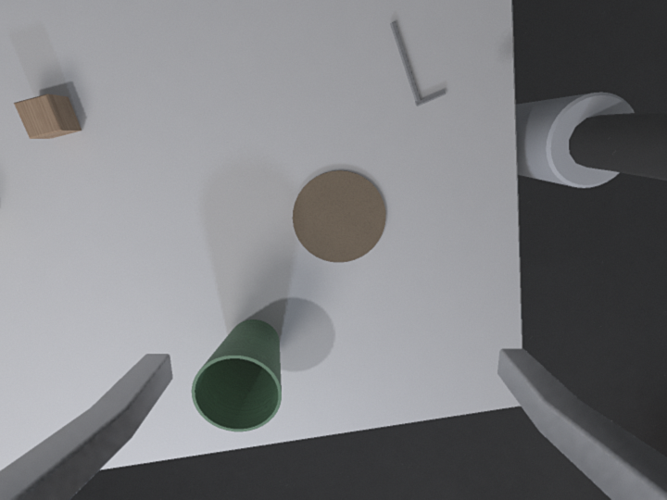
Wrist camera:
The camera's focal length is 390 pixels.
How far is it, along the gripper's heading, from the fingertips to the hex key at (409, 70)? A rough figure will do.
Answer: 29 centimetres
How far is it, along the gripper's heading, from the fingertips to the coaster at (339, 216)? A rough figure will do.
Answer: 29 centimetres
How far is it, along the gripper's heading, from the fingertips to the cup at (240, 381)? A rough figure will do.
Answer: 27 centimetres
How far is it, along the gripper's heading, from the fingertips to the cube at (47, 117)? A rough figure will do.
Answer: 26 centimetres
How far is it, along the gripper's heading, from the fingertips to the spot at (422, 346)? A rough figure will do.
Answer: 31 centimetres
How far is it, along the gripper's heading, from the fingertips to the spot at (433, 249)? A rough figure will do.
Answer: 30 centimetres
